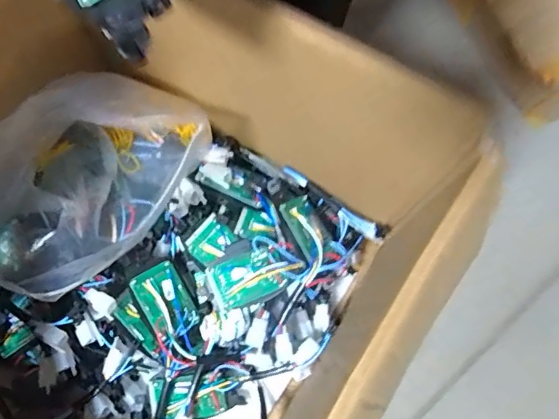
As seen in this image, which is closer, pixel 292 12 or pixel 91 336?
pixel 292 12

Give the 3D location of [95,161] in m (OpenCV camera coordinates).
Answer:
(-0.212, -0.056, 0.564)

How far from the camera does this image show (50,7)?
0.44 metres

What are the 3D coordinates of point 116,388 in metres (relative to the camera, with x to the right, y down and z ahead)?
(-0.185, 0.202, 0.554)

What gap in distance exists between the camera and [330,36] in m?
0.30

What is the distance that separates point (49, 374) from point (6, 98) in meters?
0.30

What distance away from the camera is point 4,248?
56.7 centimetres

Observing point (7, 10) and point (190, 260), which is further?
point (190, 260)

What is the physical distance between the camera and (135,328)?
532mm

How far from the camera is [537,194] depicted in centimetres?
85.1

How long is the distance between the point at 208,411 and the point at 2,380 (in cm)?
24.1

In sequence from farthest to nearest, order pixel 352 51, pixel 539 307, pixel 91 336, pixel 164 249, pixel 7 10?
pixel 539 307 > pixel 164 249 > pixel 91 336 > pixel 7 10 > pixel 352 51

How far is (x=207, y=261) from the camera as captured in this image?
55.1 centimetres

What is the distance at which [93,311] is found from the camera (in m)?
0.51

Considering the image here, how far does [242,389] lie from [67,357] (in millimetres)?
194

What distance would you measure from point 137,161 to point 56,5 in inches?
7.02

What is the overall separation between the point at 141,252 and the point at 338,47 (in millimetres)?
349

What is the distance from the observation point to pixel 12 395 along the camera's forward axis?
578mm

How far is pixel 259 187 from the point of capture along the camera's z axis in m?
0.56

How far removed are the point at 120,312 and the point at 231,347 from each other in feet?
0.43

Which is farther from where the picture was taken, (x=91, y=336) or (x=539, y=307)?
(x=539, y=307)

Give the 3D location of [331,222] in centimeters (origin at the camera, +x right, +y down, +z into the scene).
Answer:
(6.2, 1.5, 58.6)

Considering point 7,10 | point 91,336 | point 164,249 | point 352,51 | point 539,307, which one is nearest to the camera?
point 352,51
